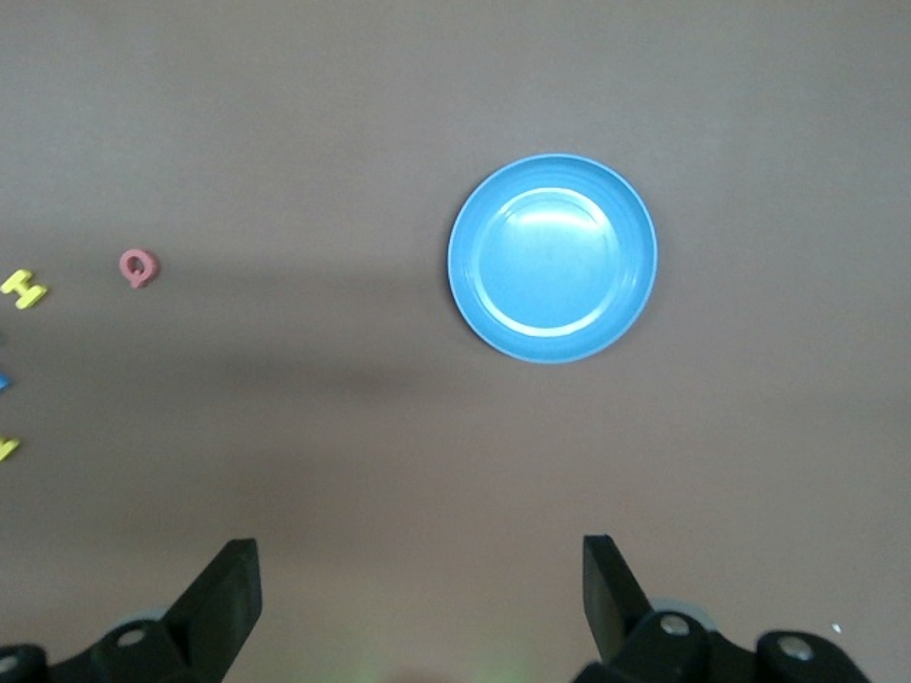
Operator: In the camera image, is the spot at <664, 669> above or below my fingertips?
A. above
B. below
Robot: B
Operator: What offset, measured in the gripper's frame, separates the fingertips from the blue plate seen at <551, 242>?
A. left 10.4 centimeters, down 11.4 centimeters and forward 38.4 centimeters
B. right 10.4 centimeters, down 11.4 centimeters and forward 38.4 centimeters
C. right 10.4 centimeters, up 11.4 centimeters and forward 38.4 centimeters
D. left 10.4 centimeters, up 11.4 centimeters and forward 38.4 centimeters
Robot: C
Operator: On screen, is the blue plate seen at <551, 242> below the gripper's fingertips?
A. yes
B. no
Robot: B
